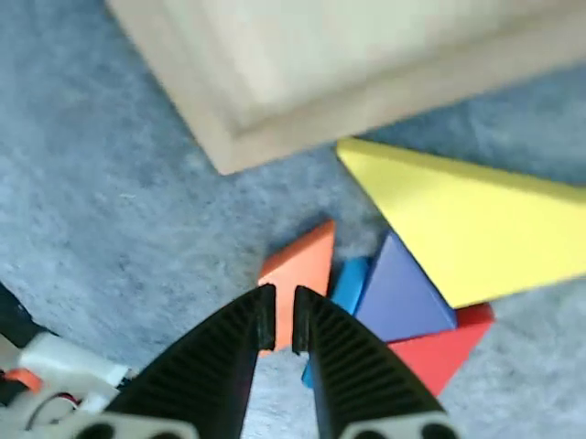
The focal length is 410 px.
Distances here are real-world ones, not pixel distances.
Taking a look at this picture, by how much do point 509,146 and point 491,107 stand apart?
0.012 meters

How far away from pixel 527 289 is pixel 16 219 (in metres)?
0.205

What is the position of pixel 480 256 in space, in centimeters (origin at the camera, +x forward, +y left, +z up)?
(12.5, -5.3, -1.1)

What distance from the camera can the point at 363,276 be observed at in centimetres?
14.7

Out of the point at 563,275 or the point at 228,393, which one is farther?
the point at 563,275

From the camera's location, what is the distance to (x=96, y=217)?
16.6cm

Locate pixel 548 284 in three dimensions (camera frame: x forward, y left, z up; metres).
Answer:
(0.133, -0.079, -0.021)

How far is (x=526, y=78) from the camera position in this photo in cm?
9.7

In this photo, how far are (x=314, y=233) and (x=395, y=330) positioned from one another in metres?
0.051

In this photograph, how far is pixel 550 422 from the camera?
0.582ft

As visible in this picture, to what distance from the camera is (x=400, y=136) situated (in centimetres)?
11.4

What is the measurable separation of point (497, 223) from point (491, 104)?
0.033 meters

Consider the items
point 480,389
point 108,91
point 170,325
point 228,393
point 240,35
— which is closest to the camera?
point 228,393

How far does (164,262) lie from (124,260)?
0.065 ft

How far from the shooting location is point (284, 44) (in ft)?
0.341

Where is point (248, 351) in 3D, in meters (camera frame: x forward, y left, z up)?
(0.103, 0.014, -0.033)

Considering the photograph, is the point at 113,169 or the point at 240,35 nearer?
the point at 240,35

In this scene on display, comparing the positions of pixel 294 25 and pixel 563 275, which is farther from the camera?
pixel 563 275

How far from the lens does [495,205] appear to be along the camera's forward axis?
0.368ft

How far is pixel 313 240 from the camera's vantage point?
13.7cm

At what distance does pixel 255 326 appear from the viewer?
0.108 m

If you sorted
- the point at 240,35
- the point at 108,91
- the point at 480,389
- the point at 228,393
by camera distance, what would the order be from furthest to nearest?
the point at 480,389 > the point at 108,91 > the point at 240,35 > the point at 228,393

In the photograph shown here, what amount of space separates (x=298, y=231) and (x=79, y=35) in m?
0.088
